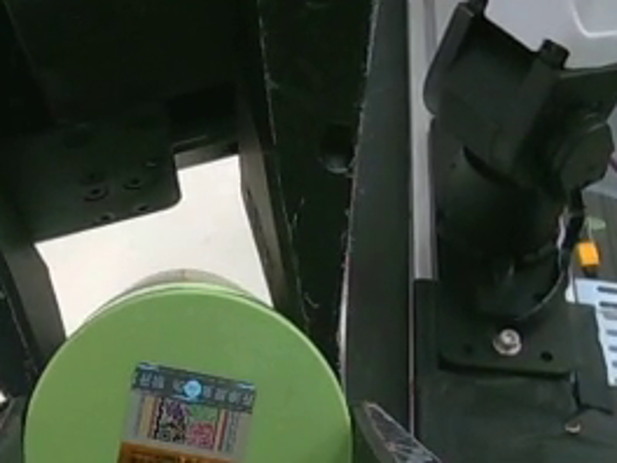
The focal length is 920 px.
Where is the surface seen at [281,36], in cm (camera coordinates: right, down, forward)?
(-0.5, -3.2, 15.6)

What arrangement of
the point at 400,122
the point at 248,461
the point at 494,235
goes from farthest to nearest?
1. the point at 400,122
2. the point at 494,235
3. the point at 248,461

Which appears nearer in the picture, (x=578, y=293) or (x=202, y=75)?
(x=202, y=75)

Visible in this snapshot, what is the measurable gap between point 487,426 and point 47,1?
1.184ft

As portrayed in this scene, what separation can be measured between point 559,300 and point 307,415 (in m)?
0.406

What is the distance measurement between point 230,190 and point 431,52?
0.659 ft

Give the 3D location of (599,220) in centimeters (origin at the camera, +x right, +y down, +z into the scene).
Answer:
(17.3, -0.5, 57.7)

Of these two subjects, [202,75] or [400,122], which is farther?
[400,122]

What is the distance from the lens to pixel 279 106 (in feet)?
0.543

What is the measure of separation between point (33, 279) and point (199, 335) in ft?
0.234

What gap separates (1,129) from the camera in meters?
0.179

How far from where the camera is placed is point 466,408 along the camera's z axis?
0.467 m

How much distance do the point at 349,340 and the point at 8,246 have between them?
0.339 m

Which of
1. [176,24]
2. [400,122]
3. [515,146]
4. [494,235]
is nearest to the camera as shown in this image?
[176,24]

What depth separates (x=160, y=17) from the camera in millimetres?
164

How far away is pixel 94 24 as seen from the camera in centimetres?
16.0

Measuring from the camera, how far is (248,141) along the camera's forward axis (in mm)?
196

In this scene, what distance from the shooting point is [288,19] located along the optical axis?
15.4cm

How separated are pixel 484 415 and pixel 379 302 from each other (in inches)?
3.54

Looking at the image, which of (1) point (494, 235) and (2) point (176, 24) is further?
(1) point (494, 235)

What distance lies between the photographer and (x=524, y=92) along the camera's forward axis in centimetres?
43.2

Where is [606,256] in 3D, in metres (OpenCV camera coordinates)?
(0.172, 0.015, 0.557)

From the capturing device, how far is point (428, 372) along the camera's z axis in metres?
0.479
